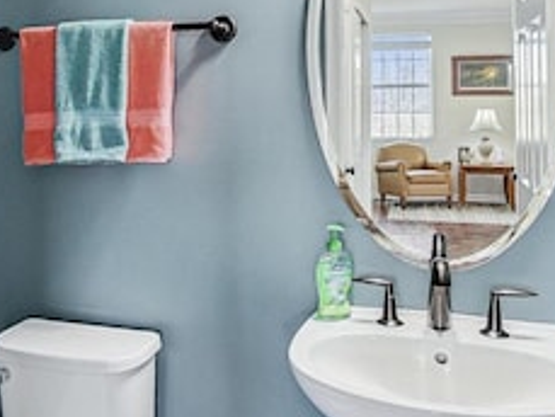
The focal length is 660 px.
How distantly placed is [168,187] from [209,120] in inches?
8.0

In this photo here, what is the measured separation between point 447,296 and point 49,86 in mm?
1080

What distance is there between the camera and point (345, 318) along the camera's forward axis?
5.02 ft

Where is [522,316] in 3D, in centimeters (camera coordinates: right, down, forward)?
(51, 23, 150)

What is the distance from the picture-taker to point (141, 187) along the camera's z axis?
169 centimetres

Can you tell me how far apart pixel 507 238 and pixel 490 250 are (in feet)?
0.14

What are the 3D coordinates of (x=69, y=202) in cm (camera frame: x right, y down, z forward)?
(-57, -2, 174)

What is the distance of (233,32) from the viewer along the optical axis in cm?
160

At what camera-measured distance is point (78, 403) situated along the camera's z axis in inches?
60.6

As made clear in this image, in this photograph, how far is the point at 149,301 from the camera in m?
1.70

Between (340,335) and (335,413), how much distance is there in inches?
9.3

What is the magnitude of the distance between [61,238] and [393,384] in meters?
0.93

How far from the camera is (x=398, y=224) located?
1555 mm

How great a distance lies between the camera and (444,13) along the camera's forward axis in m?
1.52

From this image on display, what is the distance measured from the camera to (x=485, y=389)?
142 centimetres

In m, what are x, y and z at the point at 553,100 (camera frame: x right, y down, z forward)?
(0.57, -0.23, 1.46)

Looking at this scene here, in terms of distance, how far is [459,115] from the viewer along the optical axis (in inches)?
60.3

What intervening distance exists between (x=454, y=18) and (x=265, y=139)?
1.65 feet
